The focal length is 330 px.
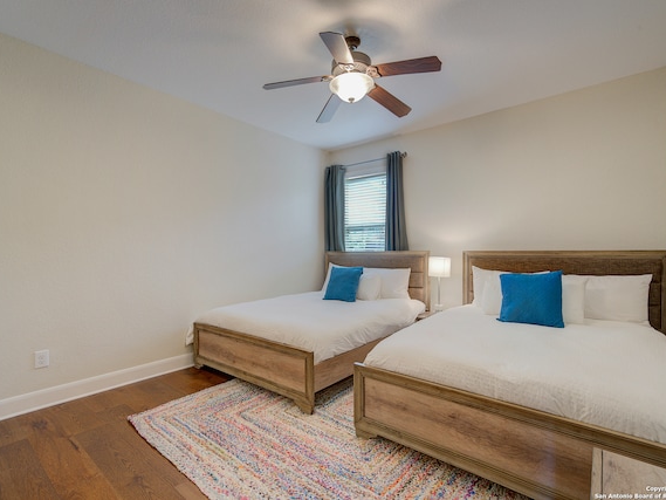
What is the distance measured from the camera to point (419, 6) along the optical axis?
2.03 metres

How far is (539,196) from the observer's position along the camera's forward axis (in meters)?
3.36

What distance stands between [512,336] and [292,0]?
245 centimetres

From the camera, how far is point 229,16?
6.83ft

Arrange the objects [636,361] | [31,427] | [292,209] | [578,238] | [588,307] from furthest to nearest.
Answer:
[292,209] > [578,238] > [588,307] > [31,427] > [636,361]

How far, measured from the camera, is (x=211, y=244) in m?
3.51

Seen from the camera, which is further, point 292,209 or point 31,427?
point 292,209

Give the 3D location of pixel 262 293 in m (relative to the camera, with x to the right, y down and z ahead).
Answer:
(-0.87, 0.53, 4.07)

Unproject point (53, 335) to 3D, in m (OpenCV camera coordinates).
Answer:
(-2.14, 0.65, 2.46)

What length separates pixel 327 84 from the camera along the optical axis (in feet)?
9.69

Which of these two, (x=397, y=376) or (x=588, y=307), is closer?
(x=397, y=376)

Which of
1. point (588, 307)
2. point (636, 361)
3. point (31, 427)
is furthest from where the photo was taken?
point (588, 307)

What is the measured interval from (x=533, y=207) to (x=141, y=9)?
3628 mm

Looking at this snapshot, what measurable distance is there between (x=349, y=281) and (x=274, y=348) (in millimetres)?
1309

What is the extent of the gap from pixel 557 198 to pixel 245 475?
11.4 ft

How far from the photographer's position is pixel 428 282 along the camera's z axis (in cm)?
398

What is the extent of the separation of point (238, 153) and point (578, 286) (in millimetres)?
3464

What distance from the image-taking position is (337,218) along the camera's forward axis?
4.78 meters

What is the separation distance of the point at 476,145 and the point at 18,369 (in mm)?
4553

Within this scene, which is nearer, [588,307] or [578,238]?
[588,307]

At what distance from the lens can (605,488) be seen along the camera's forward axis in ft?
3.25

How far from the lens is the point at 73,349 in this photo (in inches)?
100

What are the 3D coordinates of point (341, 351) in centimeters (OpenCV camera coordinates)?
(6, 79, 256)
